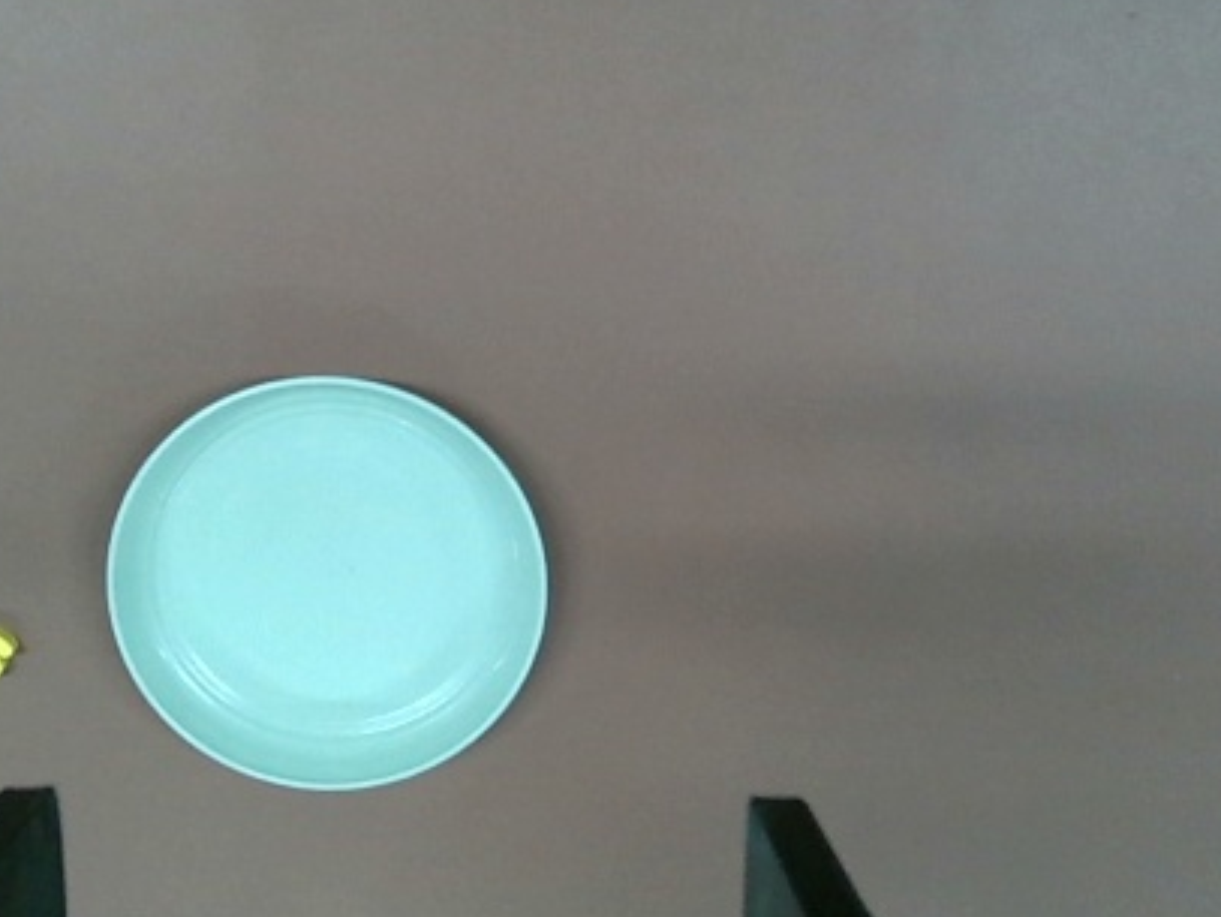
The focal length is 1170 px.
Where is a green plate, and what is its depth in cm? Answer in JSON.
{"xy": [332, 581], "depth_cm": 54.4}
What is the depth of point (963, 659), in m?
0.558
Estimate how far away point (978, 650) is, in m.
0.557
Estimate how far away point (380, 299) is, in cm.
51.8
